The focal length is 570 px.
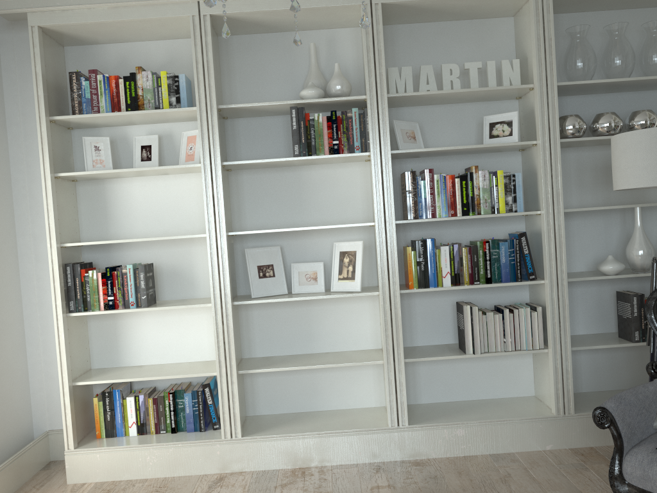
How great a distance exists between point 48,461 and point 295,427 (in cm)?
164

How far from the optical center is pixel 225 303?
3.28 metres

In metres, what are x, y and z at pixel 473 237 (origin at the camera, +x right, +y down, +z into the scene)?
(0.93, -0.06, 3.65)

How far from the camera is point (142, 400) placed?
345cm

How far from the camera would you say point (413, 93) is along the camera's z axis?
129 inches

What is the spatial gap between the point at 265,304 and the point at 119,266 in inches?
36.6

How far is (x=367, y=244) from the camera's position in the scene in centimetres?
365

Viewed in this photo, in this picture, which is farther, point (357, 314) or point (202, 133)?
point (357, 314)

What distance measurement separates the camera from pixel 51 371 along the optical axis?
3.66 metres

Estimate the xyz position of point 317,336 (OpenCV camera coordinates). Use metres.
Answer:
(-0.07, 0.58, 3.67)

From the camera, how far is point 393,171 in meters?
3.63

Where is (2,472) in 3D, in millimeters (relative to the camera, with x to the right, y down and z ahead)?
(-1798, 1243, 3135)

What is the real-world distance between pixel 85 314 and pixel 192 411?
33.6 inches

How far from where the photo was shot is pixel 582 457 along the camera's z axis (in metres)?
3.19

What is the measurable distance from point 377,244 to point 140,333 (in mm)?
1641

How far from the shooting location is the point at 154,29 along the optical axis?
11.2 ft

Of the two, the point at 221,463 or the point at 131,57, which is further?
the point at 131,57

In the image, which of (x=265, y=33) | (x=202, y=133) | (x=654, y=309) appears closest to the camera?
(x=654, y=309)

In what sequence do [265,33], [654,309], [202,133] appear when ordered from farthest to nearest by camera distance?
[265,33] > [202,133] > [654,309]

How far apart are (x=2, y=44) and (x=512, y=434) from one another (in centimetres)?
392

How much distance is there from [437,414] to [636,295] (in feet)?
4.49

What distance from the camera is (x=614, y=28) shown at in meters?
3.43

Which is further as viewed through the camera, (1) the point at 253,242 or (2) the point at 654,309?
(1) the point at 253,242
